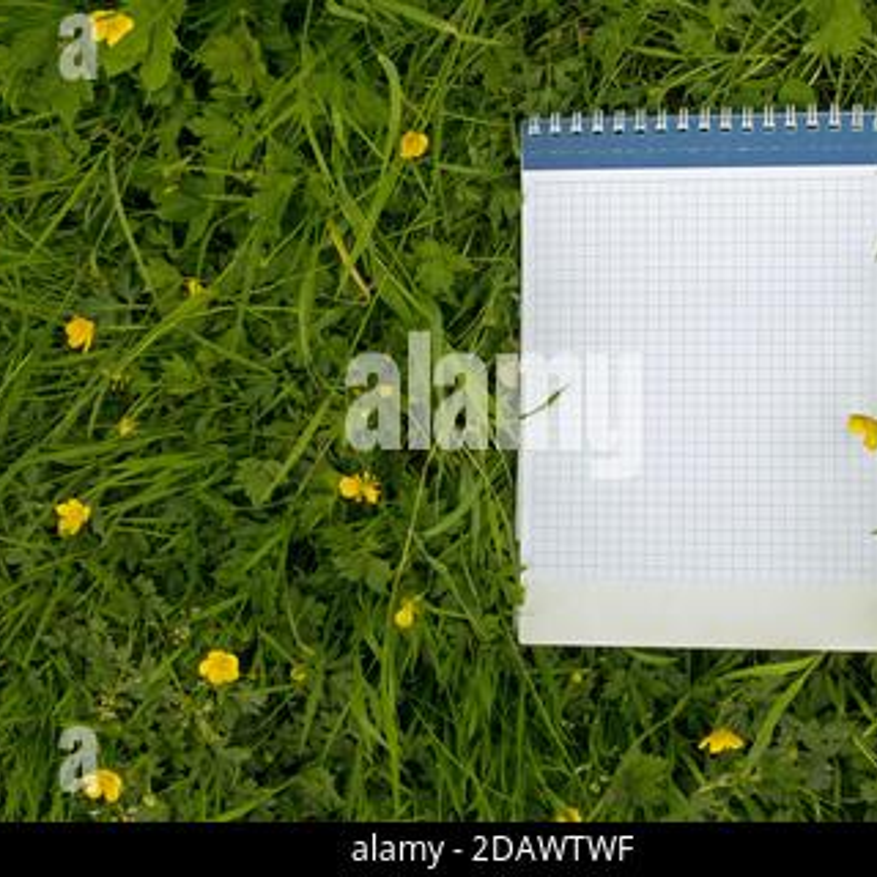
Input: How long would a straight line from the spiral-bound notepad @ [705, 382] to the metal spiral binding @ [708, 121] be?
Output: 10.2 centimetres
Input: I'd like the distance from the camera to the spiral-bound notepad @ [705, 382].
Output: 69.9 centimetres
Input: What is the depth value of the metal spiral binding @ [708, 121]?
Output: 69.5 centimetres
